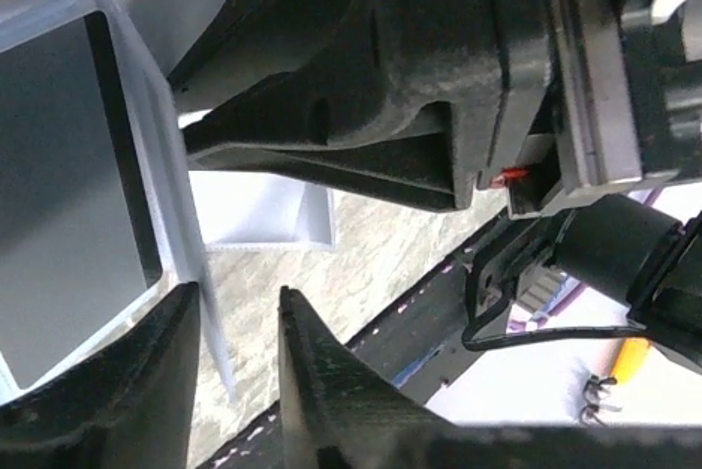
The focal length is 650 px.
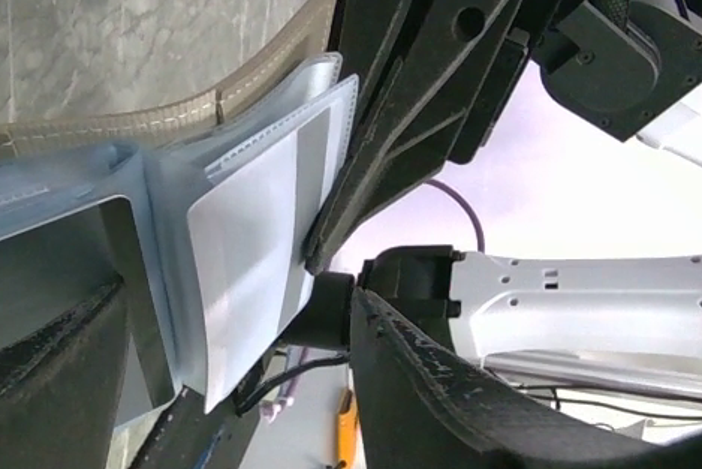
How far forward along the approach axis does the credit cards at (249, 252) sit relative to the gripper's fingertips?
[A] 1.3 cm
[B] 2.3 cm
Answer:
A
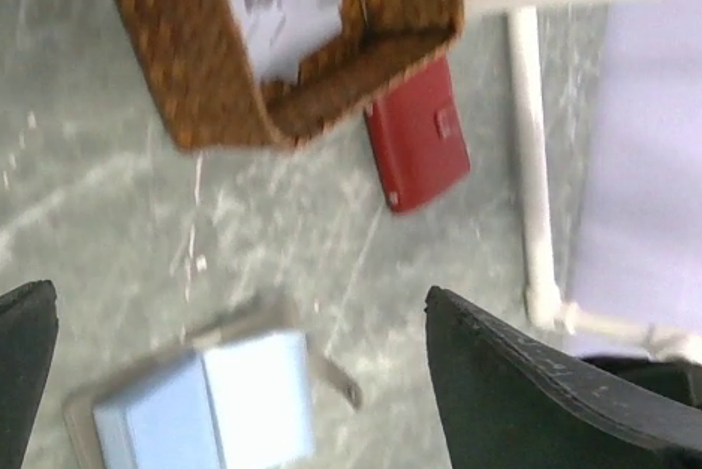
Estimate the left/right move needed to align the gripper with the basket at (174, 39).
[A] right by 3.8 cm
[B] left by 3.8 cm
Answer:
B
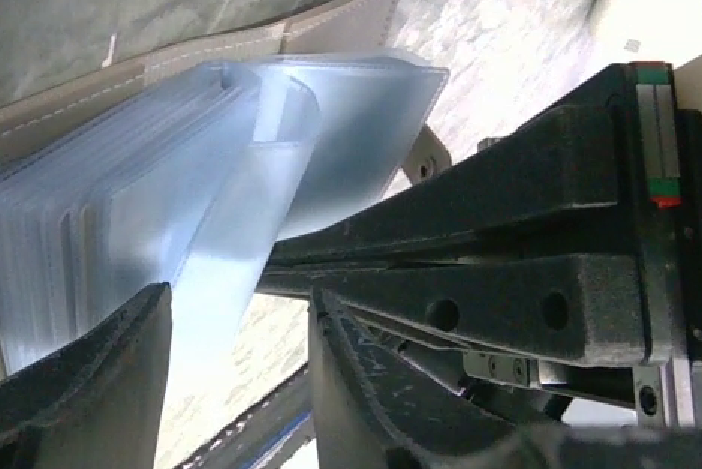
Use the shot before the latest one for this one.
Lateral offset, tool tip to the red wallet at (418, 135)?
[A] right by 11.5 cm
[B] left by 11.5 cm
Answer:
A
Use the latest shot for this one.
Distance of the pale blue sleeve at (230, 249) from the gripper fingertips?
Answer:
1.7 cm
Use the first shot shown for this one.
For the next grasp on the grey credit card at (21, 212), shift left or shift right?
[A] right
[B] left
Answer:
B
